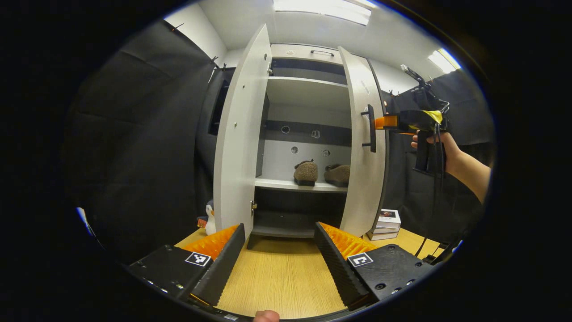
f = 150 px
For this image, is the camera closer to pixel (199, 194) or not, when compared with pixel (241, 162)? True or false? false
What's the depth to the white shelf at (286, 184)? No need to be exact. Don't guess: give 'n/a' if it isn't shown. Roughly 45 centimetres from the viewpoint.
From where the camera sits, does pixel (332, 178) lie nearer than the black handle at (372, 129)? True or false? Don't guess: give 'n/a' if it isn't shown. false
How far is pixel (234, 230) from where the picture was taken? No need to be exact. Roughly 13 centimetres from the viewpoint.
